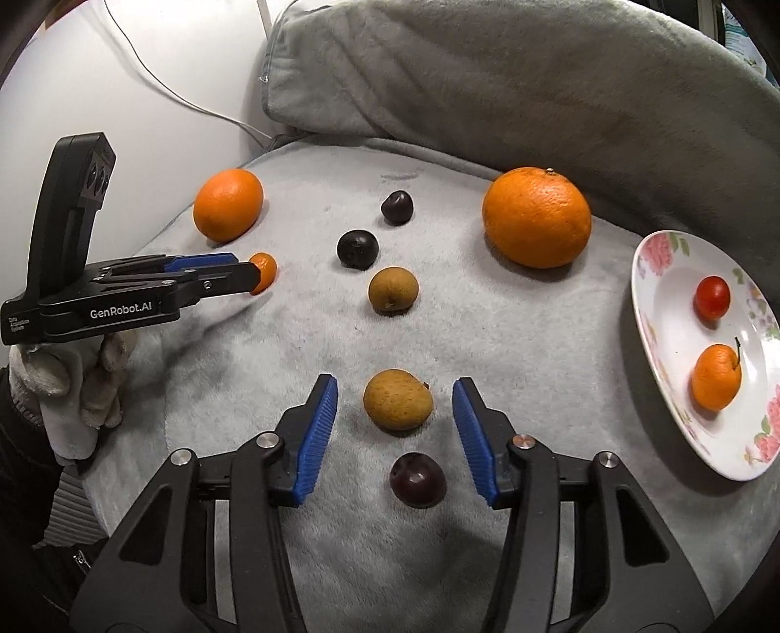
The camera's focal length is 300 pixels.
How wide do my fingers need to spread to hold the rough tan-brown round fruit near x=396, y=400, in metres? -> It's about 0.029 metres across.
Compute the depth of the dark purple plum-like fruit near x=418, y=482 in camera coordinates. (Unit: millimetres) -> Roughly 99 millimetres.
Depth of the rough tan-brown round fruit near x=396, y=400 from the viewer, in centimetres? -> About 11.9 centimetres from the camera.
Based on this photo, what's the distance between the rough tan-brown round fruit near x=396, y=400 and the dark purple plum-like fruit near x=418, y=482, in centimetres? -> Estimated: 3.5 centimetres.
